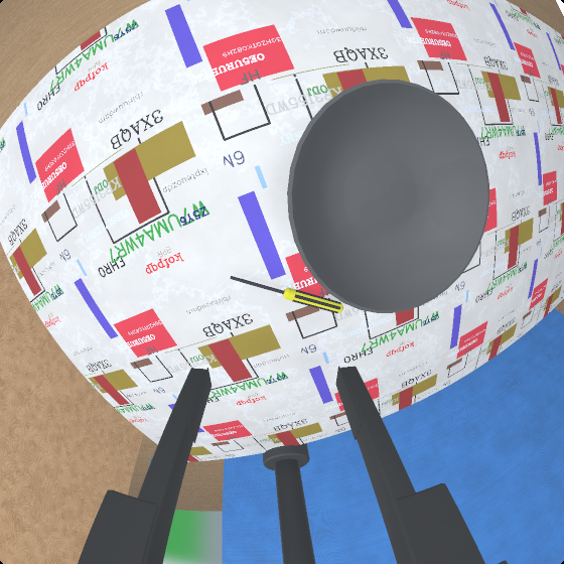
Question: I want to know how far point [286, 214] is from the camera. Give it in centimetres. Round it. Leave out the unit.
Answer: 21

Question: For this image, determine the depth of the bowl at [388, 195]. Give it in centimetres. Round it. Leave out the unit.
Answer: 21

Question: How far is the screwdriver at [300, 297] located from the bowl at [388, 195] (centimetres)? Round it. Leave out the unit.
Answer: 13

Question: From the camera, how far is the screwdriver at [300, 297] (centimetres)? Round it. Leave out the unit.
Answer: 24

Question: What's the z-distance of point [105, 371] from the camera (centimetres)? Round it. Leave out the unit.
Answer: 27

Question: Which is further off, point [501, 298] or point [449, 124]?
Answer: point [501, 298]

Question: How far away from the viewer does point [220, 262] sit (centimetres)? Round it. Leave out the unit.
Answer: 23

